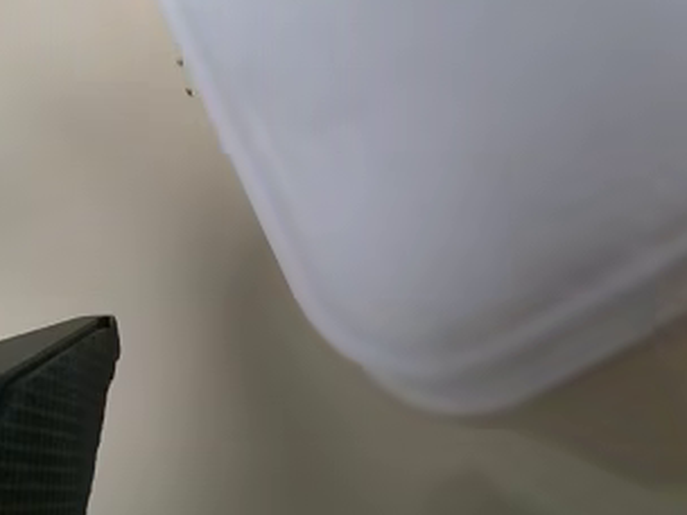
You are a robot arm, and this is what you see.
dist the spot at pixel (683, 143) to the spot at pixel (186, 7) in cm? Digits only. 7.1
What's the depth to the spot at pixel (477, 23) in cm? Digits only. 11.3
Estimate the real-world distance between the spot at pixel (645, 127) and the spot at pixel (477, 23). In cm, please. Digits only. 2.5
